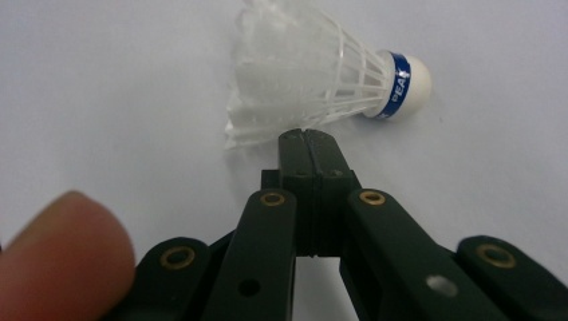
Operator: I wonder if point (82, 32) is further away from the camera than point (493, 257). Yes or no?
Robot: Yes.
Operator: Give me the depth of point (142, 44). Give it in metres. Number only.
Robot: 0.15
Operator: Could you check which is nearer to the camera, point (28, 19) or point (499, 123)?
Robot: point (499, 123)
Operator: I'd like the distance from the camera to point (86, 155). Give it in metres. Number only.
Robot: 0.13
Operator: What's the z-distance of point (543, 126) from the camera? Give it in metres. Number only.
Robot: 0.13
